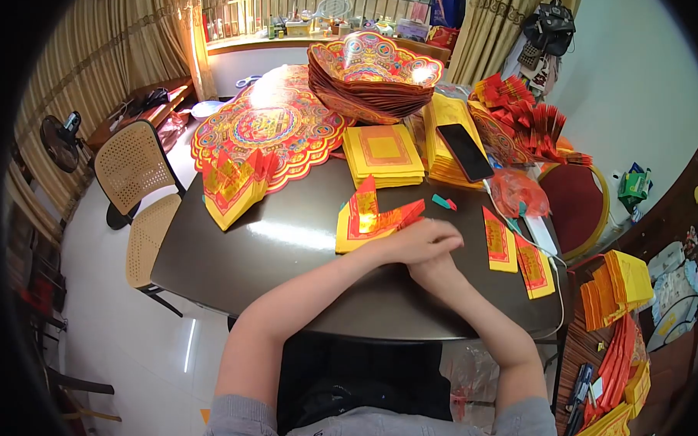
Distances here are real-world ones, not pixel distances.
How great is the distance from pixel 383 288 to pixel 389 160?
28.8cm

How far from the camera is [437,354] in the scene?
57.2 centimetres

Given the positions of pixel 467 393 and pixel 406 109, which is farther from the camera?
pixel 467 393

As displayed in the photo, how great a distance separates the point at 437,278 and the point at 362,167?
293 millimetres

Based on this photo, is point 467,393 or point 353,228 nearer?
point 353,228

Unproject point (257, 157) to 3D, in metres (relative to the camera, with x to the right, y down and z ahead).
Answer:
(-0.194, -0.127, 0.464)

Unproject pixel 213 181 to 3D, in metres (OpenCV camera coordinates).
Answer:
(-0.301, -0.080, 0.458)

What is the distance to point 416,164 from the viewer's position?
537 millimetres

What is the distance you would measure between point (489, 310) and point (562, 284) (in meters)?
0.318

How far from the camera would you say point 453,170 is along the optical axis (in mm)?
528

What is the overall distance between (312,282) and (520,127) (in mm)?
721

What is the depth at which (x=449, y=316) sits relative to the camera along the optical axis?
405 millimetres

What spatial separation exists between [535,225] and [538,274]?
0.149 metres

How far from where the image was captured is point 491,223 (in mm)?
495

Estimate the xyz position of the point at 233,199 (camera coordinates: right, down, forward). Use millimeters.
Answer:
(-239, -38, 448)

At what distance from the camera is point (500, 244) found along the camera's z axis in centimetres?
46.1

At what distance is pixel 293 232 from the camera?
2437mm

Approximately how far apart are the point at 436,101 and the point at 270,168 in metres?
0.523

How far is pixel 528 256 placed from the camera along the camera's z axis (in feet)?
1.420

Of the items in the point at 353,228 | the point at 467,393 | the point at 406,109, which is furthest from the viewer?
the point at 467,393

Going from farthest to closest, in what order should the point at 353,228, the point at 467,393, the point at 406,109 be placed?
1. the point at 467,393
2. the point at 406,109
3. the point at 353,228

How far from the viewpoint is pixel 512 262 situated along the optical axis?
0.433 m
